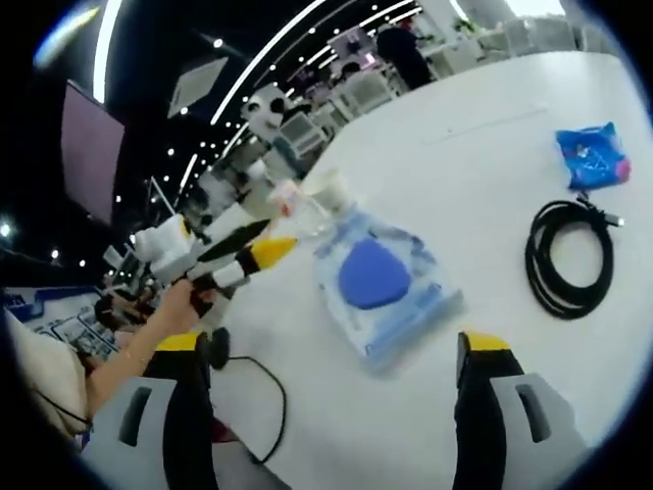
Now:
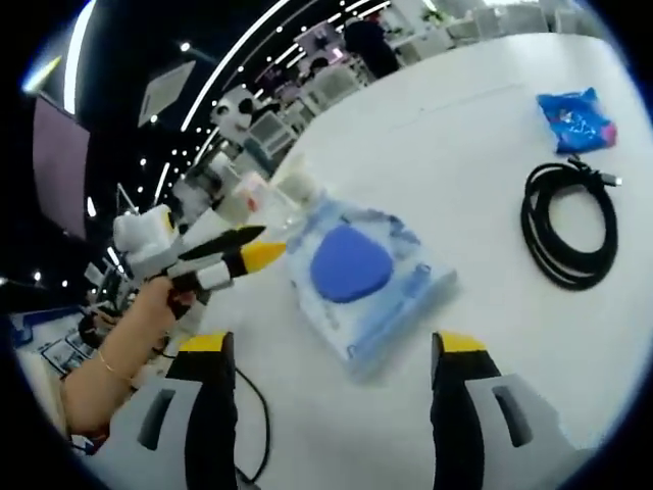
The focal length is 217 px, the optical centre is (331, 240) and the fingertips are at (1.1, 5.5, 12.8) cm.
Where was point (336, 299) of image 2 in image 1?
[359, 305]
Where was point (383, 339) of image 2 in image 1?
[396, 342]
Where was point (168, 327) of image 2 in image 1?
[192, 324]
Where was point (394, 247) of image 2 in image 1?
[413, 264]
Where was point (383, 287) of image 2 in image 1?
[400, 298]
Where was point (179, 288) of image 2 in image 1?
[199, 288]
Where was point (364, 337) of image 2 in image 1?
[381, 339]
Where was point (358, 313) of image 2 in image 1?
[377, 319]
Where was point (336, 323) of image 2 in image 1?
[357, 325]
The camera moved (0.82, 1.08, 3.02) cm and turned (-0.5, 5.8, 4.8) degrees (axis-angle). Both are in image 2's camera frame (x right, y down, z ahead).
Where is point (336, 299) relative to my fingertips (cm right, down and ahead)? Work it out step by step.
Match in image 1: (359, 305)
Lens distortion: small
Corrected for the turn = (359, 305) rotated by (0.5, -5.8, -4.8) degrees = (342, 301)
Parallax in x = 342 − 336 = 6 px, too small to triangulate
Depth by eye ≈ 19.5 cm
Right of the camera ≈ 0.4 cm
Down from the camera ≈ 5.5 cm
From the fingertips = (right, down, depth) − fingertips = (0.4, 5.5, 19.5) − (1.1, 5.5, 12.8) = (-0.7, 0.0, 6.7) cm
Would closing now pinch that exact spot? no
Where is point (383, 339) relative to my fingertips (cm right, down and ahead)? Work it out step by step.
Match in image 1: (396, 342)
Lens distortion: too large to triangulate
Depth by eye ≈ 13.6 cm
Right of the camera ≈ 3.6 cm
Down from the camera ≈ 6.9 cm
From the fingertips = (right, down, depth) − fingertips = (3.6, 6.9, 13.6) − (1.1, 5.5, 12.8) = (2.5, 1.4, 0.8) cm
Would closing now pinch that exact spot? maybe
